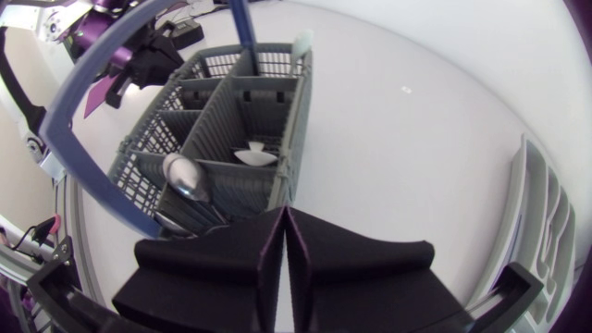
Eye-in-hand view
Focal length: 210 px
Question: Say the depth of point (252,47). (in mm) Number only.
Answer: 242

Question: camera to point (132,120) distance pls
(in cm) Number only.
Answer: 35.6

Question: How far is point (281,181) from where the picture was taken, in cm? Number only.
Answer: 12.8

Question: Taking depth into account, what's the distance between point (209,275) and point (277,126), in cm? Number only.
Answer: 22.6

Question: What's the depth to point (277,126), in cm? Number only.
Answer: 25.6

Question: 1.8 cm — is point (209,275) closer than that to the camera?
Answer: No.

